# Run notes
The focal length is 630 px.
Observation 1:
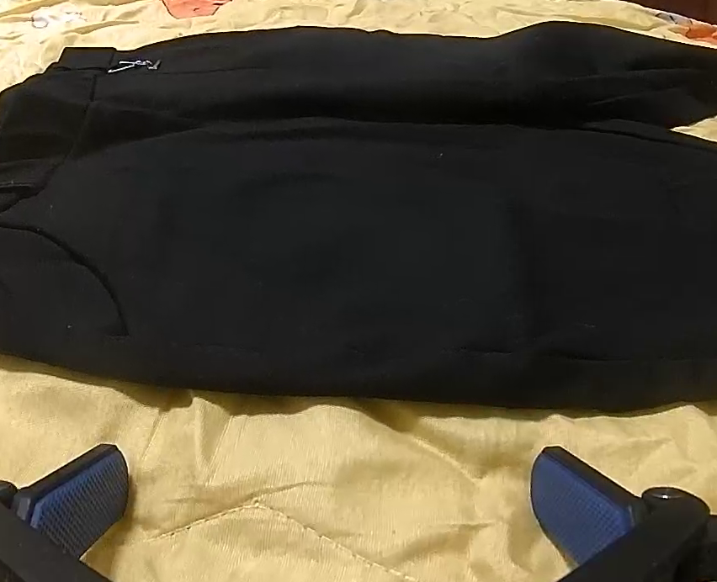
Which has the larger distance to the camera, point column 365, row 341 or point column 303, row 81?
point column 303, row 81
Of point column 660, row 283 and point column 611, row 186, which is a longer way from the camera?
point column 611, row 186
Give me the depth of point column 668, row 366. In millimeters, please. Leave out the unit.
169
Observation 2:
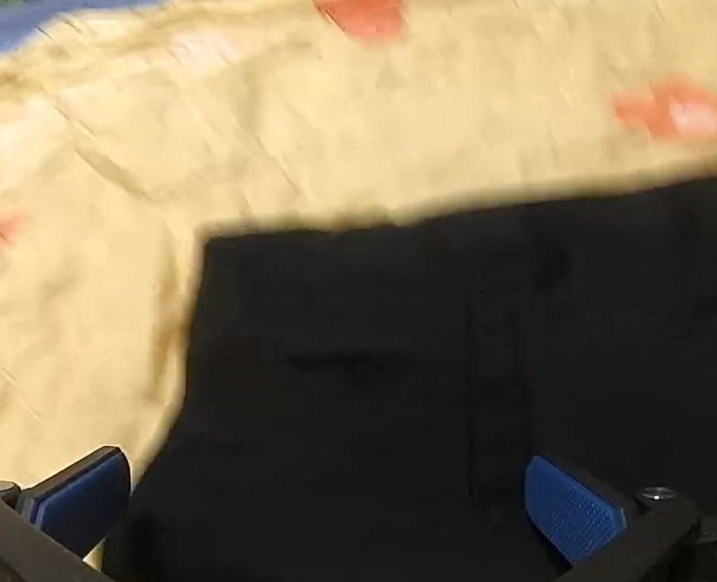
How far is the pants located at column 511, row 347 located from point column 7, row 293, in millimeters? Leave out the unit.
231
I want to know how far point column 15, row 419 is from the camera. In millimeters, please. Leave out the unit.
212
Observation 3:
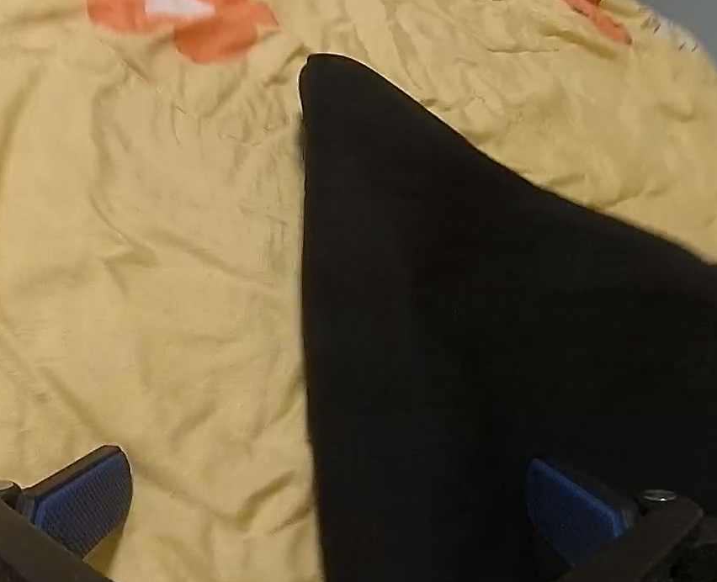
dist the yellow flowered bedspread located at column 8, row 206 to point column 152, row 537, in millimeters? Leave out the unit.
104
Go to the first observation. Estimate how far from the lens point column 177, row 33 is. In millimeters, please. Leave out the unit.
481
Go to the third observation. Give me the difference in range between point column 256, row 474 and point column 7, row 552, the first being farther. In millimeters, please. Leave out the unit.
83
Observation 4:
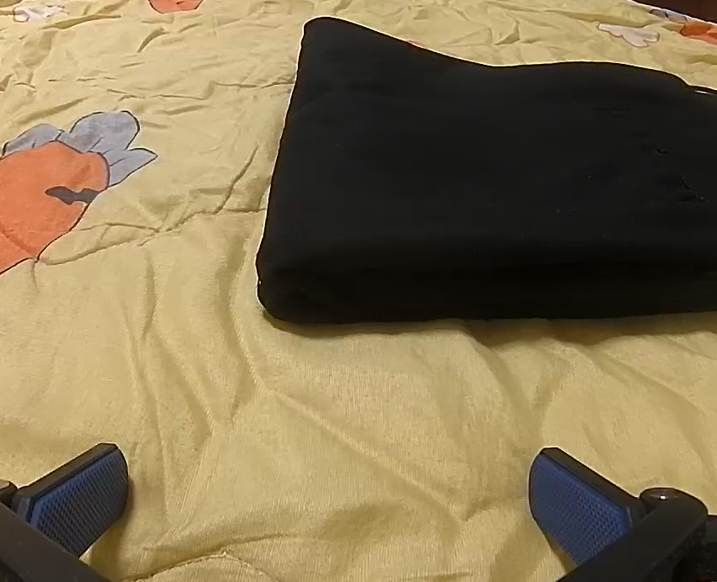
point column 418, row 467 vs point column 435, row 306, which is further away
point column 435, row 306
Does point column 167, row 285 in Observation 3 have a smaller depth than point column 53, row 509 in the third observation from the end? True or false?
False.
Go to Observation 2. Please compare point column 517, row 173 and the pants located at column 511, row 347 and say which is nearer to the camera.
pants located at column 511, row 347
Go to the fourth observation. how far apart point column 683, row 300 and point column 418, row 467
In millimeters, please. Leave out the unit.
115
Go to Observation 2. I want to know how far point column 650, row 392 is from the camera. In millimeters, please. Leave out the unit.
179
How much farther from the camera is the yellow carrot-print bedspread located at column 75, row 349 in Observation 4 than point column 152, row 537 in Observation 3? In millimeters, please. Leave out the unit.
39
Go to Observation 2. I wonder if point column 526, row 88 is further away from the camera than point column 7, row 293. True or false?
True.
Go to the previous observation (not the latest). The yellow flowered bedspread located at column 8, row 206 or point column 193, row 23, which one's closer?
yellow flowered bedspread located at column 8, row 206
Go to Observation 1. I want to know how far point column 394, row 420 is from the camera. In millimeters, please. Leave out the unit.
162
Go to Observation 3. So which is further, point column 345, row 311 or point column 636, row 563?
point column 345, row 311
